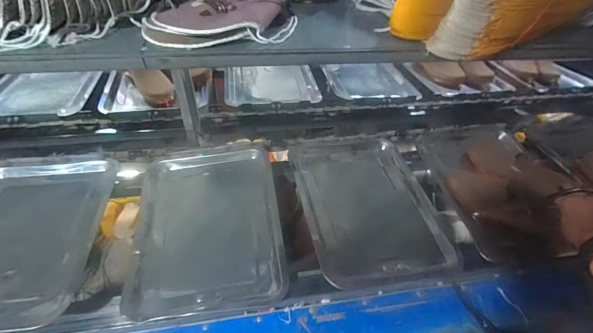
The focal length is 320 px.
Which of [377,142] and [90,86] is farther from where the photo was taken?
[90,86]

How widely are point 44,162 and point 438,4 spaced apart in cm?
79.3

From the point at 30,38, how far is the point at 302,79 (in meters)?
0.725

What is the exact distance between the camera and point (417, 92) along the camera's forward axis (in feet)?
3.295

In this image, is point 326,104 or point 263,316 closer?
point 263,316

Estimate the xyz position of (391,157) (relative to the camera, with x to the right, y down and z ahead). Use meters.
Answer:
(0.222, -0.022, 0.752)

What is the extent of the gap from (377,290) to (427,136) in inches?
17.22

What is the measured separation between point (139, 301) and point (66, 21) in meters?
0.417

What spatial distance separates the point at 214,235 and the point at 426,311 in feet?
1.314

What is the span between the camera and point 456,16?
1.302ft

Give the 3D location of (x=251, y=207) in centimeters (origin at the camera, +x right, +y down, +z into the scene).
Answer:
(-9.0, 8.3, 63.9)

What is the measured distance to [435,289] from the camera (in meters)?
0.580

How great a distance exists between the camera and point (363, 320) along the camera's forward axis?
0.541 metres

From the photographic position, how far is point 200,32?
0.419 metres

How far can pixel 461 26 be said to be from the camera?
395mm

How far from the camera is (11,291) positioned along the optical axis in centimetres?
48.4

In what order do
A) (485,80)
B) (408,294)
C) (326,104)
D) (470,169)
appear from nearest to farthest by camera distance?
(408,294) < (470,169) < (326,104) < (485,80)

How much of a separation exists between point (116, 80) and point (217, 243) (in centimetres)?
64.3

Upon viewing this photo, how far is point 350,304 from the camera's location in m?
0.556

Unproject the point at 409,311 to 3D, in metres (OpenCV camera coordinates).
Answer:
(0.195, 0.251, 0.553)

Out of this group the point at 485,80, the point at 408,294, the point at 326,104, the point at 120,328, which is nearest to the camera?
the point at 120,328

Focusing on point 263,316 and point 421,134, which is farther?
point 421,134

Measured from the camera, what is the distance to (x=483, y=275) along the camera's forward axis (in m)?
0.589
